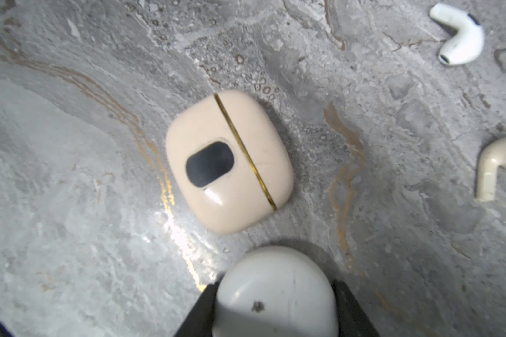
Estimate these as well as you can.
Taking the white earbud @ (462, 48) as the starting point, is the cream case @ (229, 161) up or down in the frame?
down
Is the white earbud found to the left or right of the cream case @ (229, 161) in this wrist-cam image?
right
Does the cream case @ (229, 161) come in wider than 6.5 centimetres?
No
